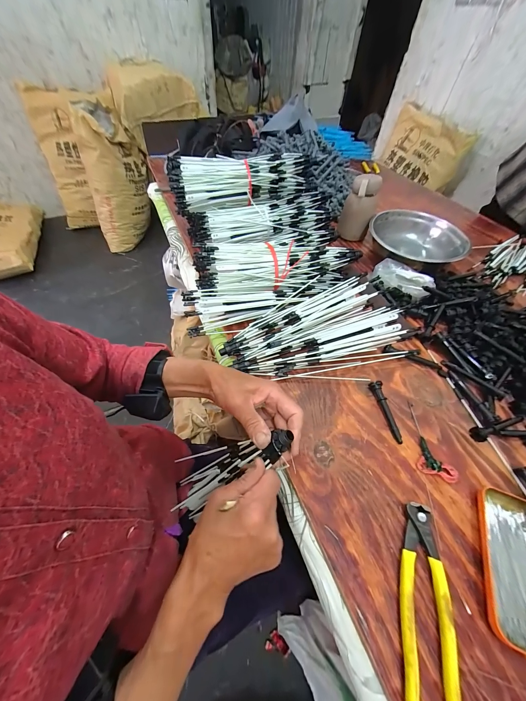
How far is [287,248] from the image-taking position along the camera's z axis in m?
0.517

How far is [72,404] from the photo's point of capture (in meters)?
0.222

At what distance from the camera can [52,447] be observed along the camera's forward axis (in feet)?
0.626

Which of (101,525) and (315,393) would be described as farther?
(315,393)

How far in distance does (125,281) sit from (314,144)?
1567mm

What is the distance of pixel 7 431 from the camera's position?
0.166 meters

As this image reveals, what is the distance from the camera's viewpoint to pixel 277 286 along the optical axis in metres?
0.503

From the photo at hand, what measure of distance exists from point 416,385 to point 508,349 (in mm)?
184

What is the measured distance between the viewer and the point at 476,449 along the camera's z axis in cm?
38.3

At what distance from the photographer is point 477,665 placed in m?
0.257

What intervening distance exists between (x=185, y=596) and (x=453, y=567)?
292mm

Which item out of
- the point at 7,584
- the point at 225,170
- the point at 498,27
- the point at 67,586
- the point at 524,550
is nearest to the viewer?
the point at 7,584

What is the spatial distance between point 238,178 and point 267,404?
0.512 meters

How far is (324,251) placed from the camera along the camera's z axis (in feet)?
1.658

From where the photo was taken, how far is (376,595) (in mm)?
279

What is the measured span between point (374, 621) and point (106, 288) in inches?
84.34

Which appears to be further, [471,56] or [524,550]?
[471,56]

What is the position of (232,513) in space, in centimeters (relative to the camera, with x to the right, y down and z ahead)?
(-3.0, 15.4, 24.5)

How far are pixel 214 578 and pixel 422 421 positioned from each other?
1.143 ft

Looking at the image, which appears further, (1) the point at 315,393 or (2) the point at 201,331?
(2) the point at 201,331

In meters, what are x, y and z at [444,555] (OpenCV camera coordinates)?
(0.206, 0.233, 0.306)

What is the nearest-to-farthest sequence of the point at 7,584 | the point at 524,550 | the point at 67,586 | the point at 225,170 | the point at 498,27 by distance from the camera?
the point at 7,584 < the point at 67,586 < the point at 524,550 < the point at 225,170 < the point at 498,27

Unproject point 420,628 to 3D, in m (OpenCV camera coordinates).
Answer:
(0.158, 0.282, 0.272)
